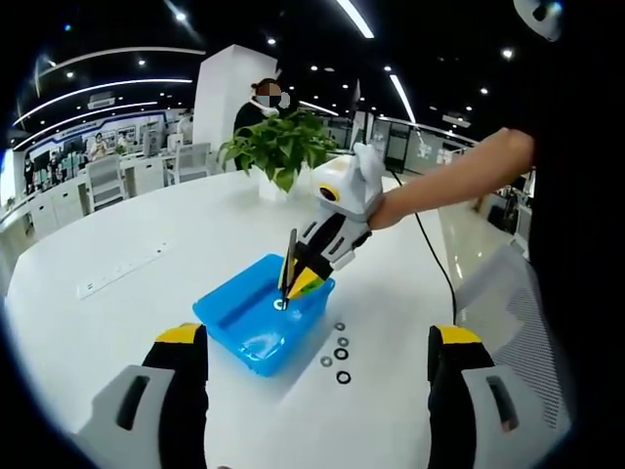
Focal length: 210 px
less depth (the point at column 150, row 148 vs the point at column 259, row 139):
The point at column 259, row 139.
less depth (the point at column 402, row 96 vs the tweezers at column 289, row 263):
The tweezers at column 289, row 263.
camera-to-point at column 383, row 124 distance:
17 ft.
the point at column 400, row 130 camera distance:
16 ft.
